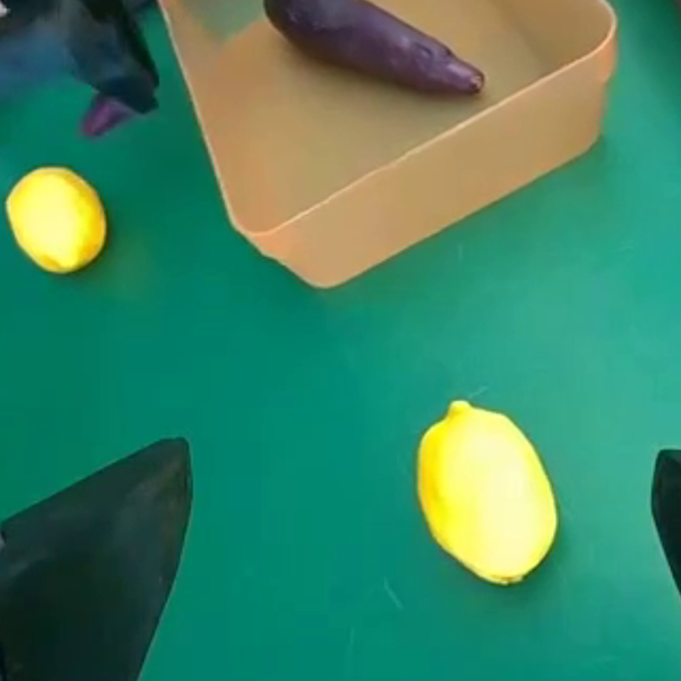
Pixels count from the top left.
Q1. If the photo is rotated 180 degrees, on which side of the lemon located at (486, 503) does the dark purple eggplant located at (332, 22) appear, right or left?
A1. right

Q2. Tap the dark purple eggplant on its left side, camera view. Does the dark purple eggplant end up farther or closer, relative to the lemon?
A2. closer

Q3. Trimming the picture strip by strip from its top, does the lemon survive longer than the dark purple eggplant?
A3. yes

